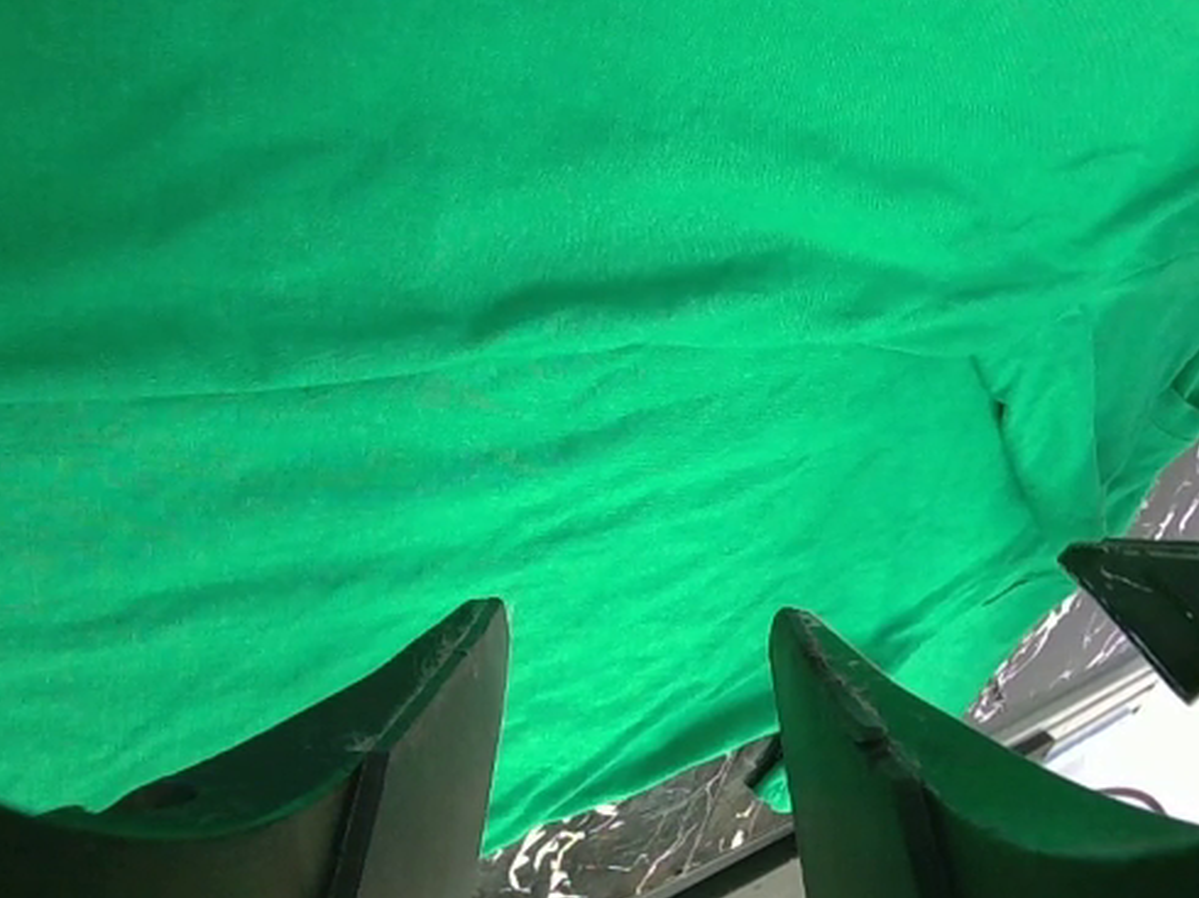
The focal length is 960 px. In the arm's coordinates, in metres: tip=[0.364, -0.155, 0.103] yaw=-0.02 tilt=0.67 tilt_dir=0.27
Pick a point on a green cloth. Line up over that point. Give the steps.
Green cloth: pixel (659, 272)
Where the gripper would land: (392, 377)
Offset right in the picture ≈ 0.067 m
Offset up in the picture ≈ 0.007 m
Picture right, in the arm's axes = (cos(yaw), sin(yaw)) = (cos(-0.02), sin(-0.02)) = (1.000, -0.020)
Picture up, in the arm's axes = (-sin(yaw), cos(yaw)) = (0.020, 1.000)
Move = offset right × picture right + offset up × picture up = 0.067 × (1.000, -0.020) + 0.007 × (0.020, 1.000) = (0.067, 0.006) m
Goal = tip + move = (0.364, -0.155) + (0.067, 0.006) = (0.431, -0.149) m
Length of the move = √(0.067² + 0.006²) = 0.067 m
Lined up already (within 0.02 m)? 0.067 ≥ 0.02, so no
